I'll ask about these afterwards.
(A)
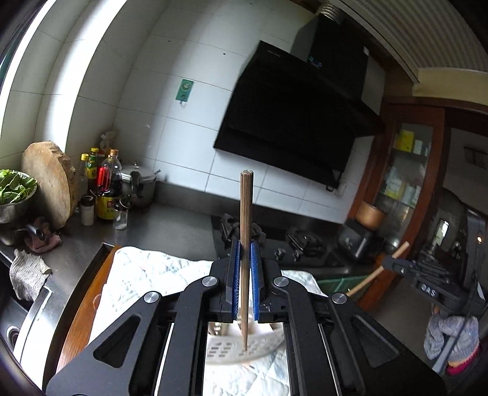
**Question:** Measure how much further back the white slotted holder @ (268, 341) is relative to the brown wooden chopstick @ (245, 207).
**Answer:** 6.9 inches

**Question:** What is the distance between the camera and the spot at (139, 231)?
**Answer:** 27.0 inches

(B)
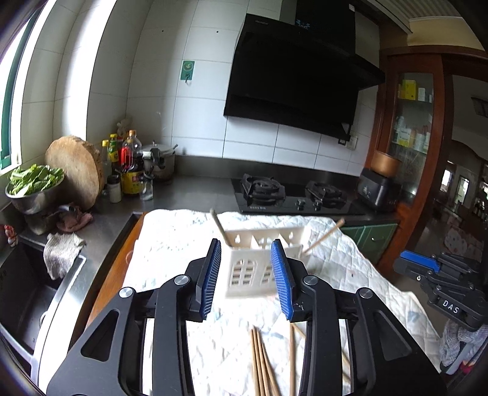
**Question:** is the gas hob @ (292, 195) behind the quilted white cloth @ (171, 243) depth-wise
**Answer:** Yep

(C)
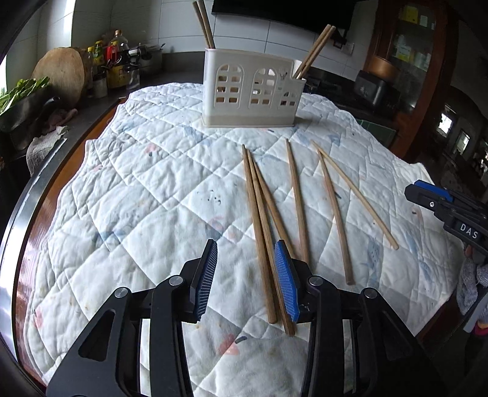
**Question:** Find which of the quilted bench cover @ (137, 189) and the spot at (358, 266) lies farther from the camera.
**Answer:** The quilted bench cover @ (137, 189)

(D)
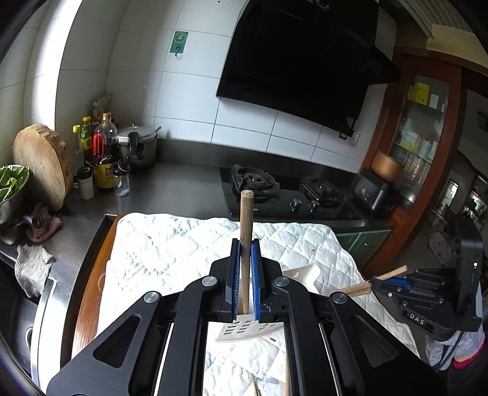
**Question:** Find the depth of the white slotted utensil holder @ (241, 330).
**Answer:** 10.1 inches

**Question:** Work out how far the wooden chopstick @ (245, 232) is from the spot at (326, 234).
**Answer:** 25.2 inches

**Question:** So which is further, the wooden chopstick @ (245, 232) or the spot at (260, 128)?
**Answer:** The spot at (260, 128)

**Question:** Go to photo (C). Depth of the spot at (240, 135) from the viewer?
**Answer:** 12.4 inches

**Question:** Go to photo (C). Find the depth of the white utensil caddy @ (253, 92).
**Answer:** 11.6 inches

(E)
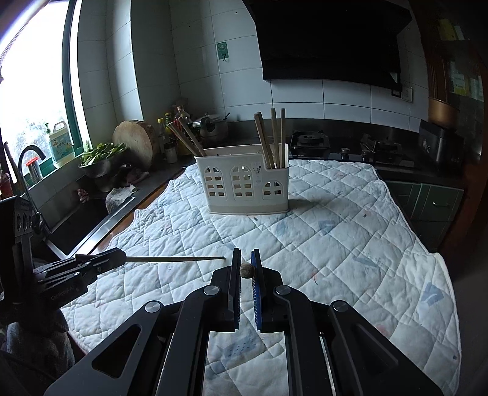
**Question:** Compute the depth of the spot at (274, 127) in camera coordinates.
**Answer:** 11.1 inches

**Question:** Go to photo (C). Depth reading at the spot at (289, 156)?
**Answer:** 11.1 inches

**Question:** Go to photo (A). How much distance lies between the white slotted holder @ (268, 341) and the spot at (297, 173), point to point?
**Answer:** 40.1 inches

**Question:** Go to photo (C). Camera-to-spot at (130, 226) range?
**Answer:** 6.5 inches

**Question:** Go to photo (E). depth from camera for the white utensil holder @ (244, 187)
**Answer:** 15.8 inches

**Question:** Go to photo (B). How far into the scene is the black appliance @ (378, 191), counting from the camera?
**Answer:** 39.4 inches

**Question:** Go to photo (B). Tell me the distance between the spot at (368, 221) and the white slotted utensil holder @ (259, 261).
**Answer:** 35.6 inches

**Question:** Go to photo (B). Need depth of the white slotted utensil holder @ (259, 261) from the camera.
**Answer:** 13.0 inches

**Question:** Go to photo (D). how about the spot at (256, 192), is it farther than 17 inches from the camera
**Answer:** Yep

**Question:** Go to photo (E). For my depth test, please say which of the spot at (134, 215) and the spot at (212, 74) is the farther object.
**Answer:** The spot at (212, 74)

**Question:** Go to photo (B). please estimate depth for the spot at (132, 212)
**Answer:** 25.3 inches

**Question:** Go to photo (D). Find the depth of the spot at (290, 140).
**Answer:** 44.0 inches

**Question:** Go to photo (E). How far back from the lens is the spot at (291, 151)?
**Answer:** 35.1 inches

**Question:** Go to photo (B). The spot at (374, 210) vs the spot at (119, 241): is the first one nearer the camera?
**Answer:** Nope

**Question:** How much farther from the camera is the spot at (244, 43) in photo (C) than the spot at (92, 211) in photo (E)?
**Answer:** 5.0 inches

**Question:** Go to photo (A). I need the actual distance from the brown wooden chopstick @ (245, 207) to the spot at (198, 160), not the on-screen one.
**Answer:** 39.8 inches

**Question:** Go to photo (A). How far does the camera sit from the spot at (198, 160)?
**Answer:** 41.5 inches

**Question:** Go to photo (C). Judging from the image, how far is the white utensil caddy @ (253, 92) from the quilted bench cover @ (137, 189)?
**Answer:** 9.7 inches

